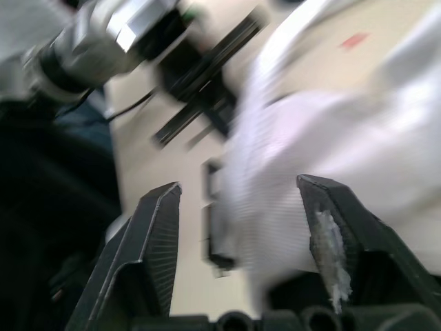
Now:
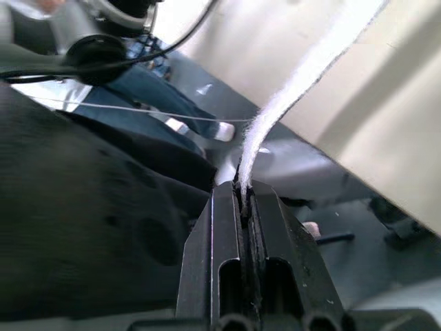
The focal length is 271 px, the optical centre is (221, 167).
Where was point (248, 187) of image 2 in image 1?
on the gripper
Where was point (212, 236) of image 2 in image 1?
on the gripper
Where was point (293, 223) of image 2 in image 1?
on the gripper
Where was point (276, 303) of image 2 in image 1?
on the gripper
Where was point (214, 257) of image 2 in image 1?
on the gripper
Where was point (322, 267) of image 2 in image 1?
on the gripper
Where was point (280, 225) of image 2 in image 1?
on the gripper
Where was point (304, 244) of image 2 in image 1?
on the gripper
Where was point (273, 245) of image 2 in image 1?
on the gripper
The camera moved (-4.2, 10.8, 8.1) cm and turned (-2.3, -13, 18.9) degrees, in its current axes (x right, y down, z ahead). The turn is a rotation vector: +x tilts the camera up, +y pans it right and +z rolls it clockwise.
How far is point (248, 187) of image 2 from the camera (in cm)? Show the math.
Match in image 1: it moves with the camera, so can't triangulate
Depth by eye ~ 8.6 cm
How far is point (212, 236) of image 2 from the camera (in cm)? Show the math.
Match in image 1: it moves with the camera, so can't triangulate
Depth by eye ~ 6.8 cm
